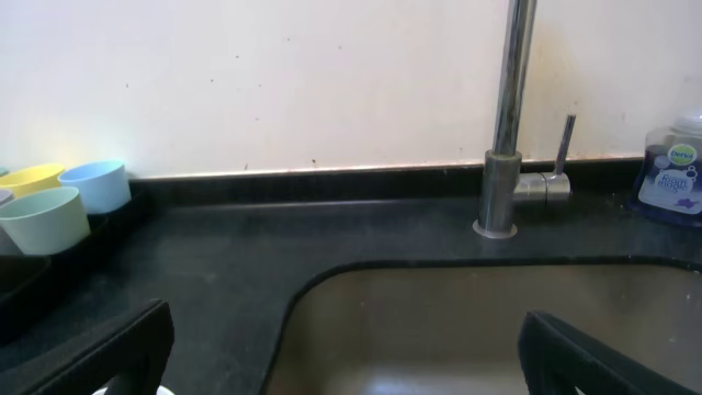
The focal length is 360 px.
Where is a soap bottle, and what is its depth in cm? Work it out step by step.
Pixel: (671, 169)
Edge pixels: (667, 126), (667, 219)
Size in the image = 219 - 126 = 93 px
True size ≈ 10.3 cm
Depth = focal length · true size / size in the image = 360 · 10.3 / 93 = 39.9 cm
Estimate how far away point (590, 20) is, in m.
0.394
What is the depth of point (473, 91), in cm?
43.1
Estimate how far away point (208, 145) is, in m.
0.489
